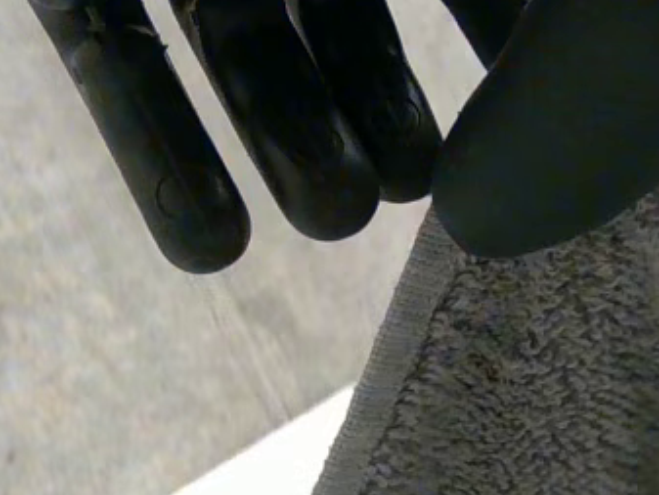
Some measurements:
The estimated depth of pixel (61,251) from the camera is six hundred seventy-six millimetres.
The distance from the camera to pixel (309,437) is six hundred fifty-five millimetres.
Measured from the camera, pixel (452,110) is seven hundred ninety-three millimetres away.
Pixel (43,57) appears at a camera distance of six hundred seventy-seven millimetres.
